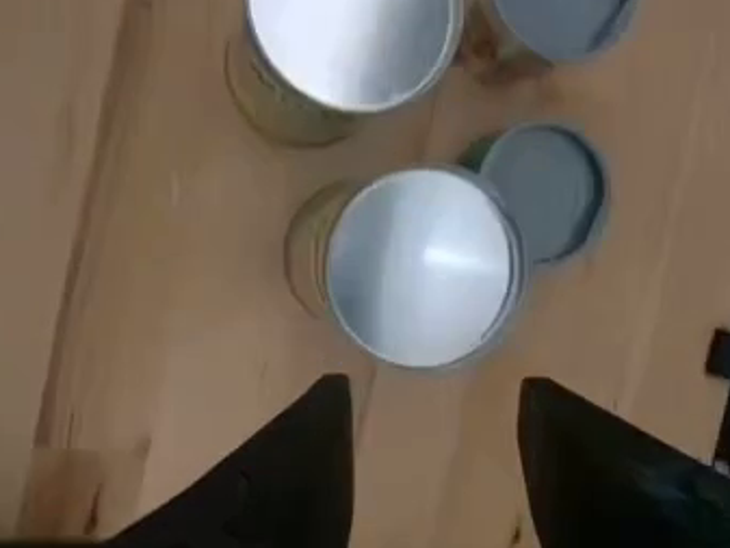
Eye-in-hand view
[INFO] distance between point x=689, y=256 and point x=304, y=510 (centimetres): 35
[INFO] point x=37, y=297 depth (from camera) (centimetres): 29
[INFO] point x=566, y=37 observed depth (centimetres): 28
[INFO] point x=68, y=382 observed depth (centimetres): 30
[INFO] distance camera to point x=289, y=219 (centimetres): 31
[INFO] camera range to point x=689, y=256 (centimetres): 37
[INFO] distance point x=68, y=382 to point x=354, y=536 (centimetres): 15
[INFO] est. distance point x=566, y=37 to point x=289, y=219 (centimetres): 14
